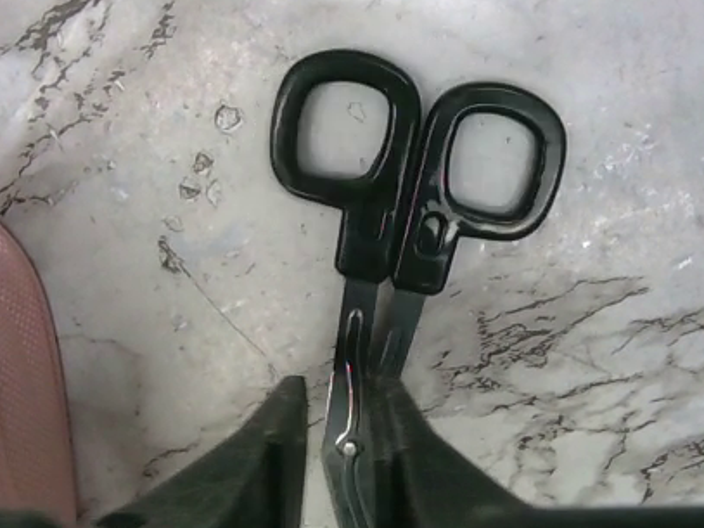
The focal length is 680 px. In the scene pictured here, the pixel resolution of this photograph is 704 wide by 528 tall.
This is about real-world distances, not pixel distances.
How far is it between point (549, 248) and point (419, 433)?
0.213 feet

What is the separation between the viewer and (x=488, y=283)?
15.7 cm

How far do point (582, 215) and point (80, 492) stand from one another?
5.90 inches

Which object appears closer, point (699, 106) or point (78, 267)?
point (699, 106)

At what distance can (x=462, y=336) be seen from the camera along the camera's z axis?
6.36 inches

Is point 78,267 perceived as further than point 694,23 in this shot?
Yes

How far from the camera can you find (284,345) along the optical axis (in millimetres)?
166

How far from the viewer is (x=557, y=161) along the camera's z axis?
0.481 feet

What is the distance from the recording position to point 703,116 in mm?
142

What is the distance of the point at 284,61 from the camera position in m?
0.15

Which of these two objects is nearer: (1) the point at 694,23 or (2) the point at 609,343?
(1) the point at 694,23

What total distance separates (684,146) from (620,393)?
0.06 m

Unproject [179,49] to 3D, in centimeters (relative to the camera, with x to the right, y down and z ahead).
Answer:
(-3.7, -4.6, 14.9)

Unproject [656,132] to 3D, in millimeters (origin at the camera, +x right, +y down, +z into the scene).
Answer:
(65, -28, 144)

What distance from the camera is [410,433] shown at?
108mm

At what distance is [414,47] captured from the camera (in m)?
0.14

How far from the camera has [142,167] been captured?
0.515ft

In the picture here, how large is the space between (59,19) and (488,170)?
0.320ft

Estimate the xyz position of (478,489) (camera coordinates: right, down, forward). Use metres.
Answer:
(0.016, 0.028, 0.084)

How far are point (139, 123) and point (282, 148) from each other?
3.3cm

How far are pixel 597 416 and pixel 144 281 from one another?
115mm
